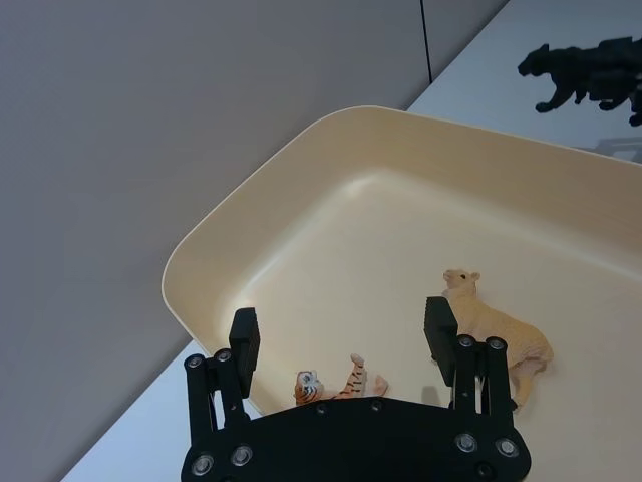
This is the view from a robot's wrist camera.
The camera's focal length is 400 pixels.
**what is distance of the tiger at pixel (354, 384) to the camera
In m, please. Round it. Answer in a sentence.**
The picture puts the tiger at pixel (354, 384) at a depth of 0.28 metres.

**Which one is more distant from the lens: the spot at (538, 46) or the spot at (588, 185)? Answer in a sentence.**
Comparing the spot at (588, 185) and the spot at (538, 46), the more distant object is the spot at (538, 46).

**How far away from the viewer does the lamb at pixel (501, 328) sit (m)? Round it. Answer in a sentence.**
In camera coordinates, the lamb at pixel (501, 328) has a depth of 0.25 metres.

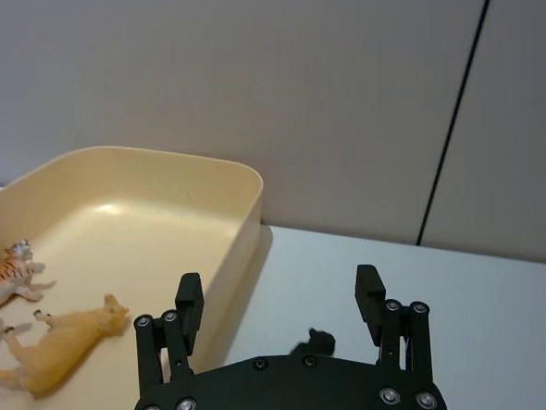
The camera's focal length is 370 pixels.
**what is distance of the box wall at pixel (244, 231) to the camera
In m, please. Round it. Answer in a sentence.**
The picture puts the box wall at pixel (244, 231) at a depth of 0.32 metres.

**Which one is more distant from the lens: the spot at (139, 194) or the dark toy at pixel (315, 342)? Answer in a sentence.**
Comparing the dark toy at pixel (315, 342) and the spot at (139, 194), the more distant object is the spot at (139, 194).

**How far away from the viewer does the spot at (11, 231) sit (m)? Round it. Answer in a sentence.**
In camera coordinates, the spot at (11, 231) has a depth of 0.37 metres.

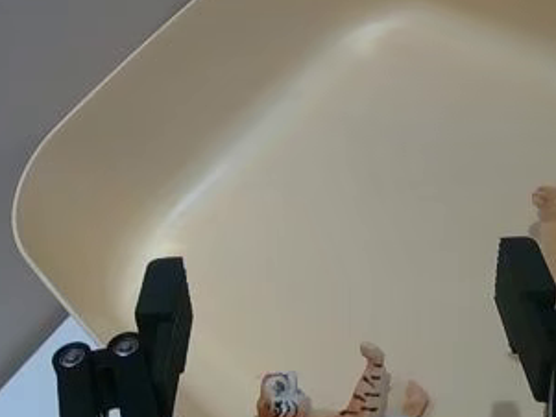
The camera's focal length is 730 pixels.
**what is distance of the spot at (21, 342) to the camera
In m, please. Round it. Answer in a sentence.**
The picture puts the spot at (21, 342) at a depth of 0.35 metres.

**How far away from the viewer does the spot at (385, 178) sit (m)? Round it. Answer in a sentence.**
In camera coordinates, the spot at (385, 178) has a depth of 0.35 metres.

